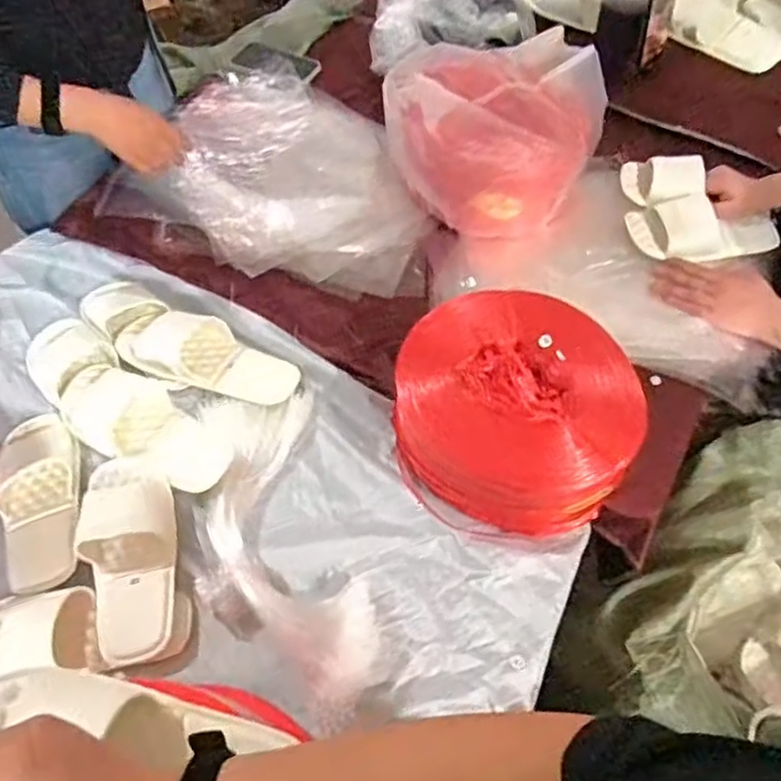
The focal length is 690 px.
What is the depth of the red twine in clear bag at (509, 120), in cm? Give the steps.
Opposite edges: (383, 105), (607, 105)
True size ≈ 33.4 cm
Size in pixels = 607 - 383 = 224 px
Distance = focal length · true size / size in pixels = 690 · 33.4 / 224 = 102.9 cm
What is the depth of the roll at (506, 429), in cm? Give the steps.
Opposite edges: (393, 413), (648, 413)
True size ≈ 30.5 cm
Size in pixels = 648 - 393 = 255 px
Distance = focal length · true size / size in pixels = 690 · 30.5 / 255 = 82.5 cm
